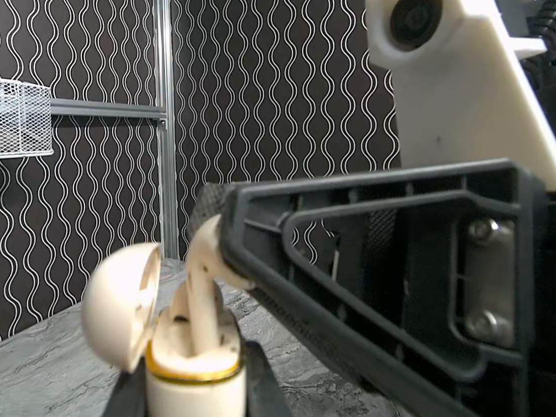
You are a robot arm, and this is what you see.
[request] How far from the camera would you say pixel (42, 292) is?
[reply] 24.9 inches.
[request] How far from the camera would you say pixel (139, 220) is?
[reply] 35.1 inches.
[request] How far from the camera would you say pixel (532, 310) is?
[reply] 4.0 inches.
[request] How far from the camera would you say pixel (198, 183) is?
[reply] 37.2 inches.
